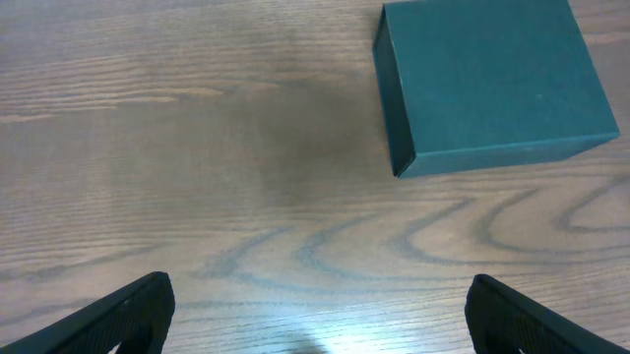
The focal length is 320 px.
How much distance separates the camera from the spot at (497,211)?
14.7 in
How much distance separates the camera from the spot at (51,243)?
14.3 in
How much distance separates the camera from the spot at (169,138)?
15.5 in
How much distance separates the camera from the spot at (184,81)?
16.3 in
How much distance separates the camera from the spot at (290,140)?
15.5 in
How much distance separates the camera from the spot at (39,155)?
15.3 in
